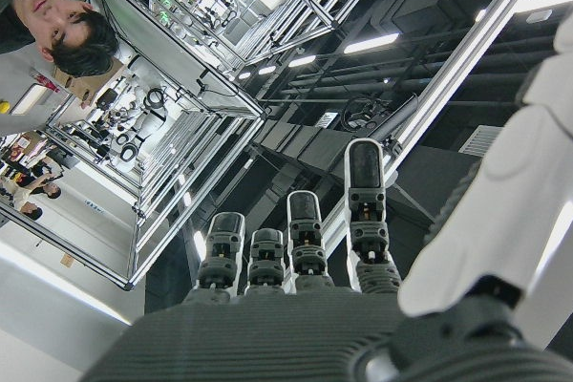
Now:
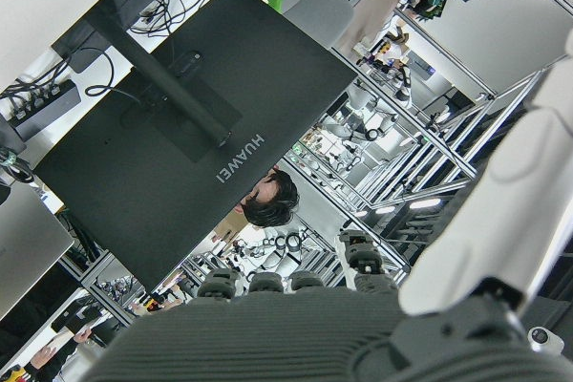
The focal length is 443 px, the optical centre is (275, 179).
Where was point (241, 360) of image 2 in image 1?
on the gripper
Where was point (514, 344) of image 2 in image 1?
on the gripper
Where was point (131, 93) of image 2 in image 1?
out of view
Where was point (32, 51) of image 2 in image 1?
out of view
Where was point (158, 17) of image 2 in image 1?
out of view
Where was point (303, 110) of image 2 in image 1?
out of view
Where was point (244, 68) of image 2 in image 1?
out of view
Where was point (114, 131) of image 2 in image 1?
out of view
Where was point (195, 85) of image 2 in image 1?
out of view
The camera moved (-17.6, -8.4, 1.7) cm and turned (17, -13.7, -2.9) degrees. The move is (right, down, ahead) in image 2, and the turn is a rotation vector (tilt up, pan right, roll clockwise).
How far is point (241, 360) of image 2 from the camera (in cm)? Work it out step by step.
In image 1: it moves with the camera, so can't triangulate
Depth ≈ 9.6 cm
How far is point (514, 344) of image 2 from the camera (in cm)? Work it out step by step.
In image 1: it moves with the camera, so can't triangulate
Depth ≈ 7.9 cm
